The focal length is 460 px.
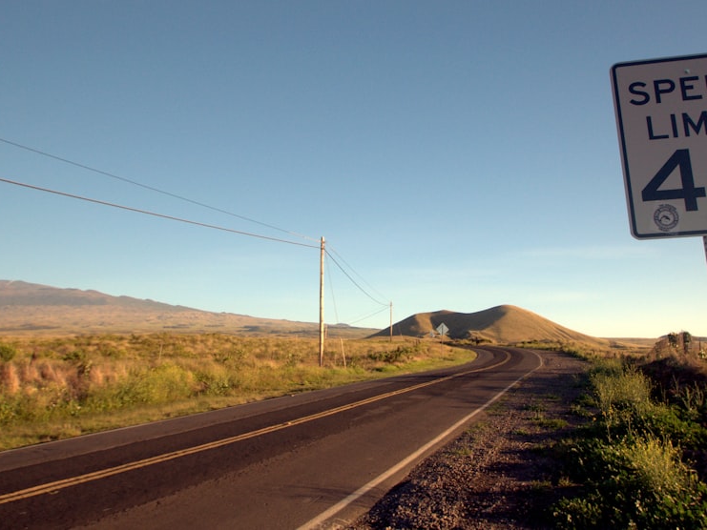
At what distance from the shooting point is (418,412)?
42.5 feet

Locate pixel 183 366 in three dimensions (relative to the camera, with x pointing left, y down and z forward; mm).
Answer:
(8168, 4963, 23229)

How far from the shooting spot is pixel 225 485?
6.88m

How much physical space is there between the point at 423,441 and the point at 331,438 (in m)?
1.93

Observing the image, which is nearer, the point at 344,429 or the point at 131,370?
the point at 344,429

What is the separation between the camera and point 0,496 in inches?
261

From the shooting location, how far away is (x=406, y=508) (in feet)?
18.6

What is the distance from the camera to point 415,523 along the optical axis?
521 centimetres

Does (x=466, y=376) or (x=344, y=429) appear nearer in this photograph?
(x=344, y=429)

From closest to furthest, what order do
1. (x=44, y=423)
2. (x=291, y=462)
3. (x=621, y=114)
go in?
1. (x=621, y=114)
2. (x=291, y=462)
3. (x=44, y=423)

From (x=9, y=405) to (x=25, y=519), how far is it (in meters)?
10.0

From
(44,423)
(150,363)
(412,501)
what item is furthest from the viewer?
(150,363)

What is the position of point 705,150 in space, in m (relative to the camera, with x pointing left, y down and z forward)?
(-1.82, -0.59, 2.25)

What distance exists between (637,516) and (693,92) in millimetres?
4162

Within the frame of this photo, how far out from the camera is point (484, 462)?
25.1 ft

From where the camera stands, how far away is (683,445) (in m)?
7.04

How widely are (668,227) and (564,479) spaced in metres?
5.13

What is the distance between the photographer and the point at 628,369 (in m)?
15.5

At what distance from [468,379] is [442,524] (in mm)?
17889

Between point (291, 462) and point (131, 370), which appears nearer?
point (291, 462)

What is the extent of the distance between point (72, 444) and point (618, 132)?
11.5 m

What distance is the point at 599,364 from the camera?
78.0ft

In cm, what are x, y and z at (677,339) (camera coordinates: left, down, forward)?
(-1790, 415, 2409)
